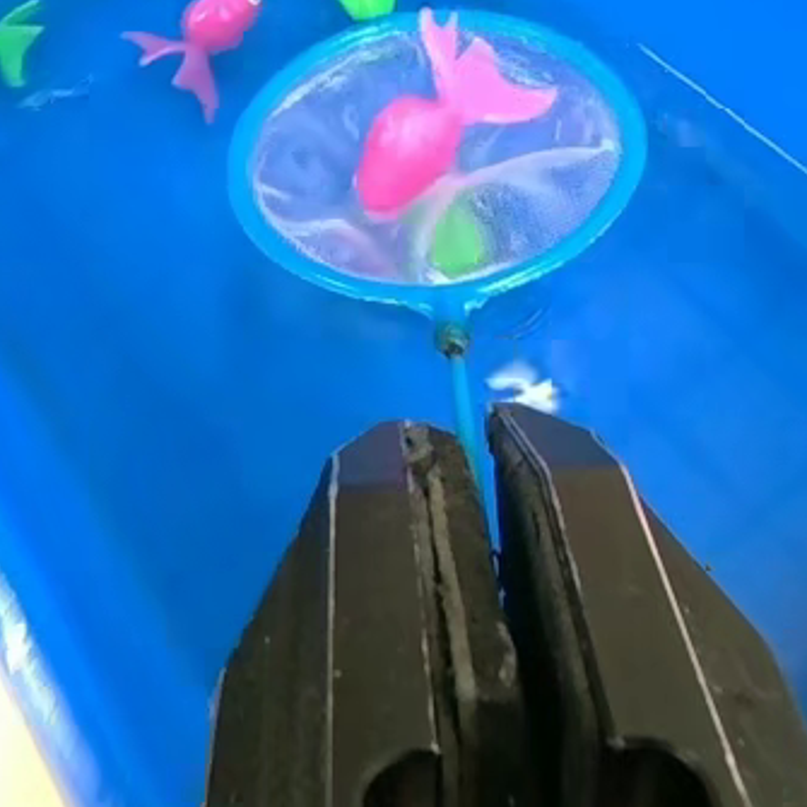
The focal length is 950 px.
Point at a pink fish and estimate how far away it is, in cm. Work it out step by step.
Position in the image: (415, 136)
Opposite edges: (373, 216), (492, 50)
Apparent span = sqrt((492 - 373)^2 + (216 - 50)^2) = 204 px
True span ≈ 3.8 cm
Distance = focal length * true span / apparent span = 950 * 3.8 / 204 = 17.7 cm
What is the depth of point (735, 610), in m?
0.064
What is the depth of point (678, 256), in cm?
21.4
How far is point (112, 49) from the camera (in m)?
0.264
